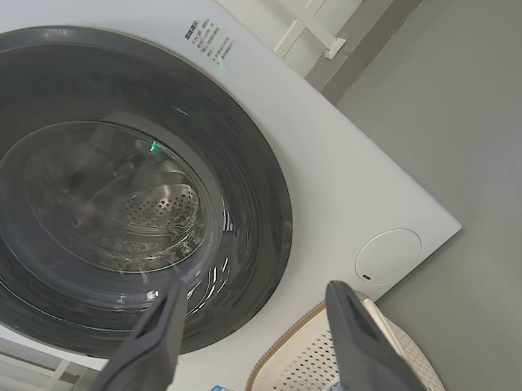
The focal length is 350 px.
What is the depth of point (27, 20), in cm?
33.0
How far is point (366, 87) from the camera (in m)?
1.039
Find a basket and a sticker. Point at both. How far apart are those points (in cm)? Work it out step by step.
Basket: pixel (294, 372), depth ≈ 60.4 cm
Sticker: pixel (206, 36), depth ≈ 35.3 cm
Gap in the image plane ≈ 45.6 cm
Depth gap = 60.4 − 35.3 = 25.1 cm
Total distance = √(gap in the image plane² + depth gap²) = √(45.6² + 25.1²) = 52.1 cm
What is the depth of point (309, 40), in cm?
115.4
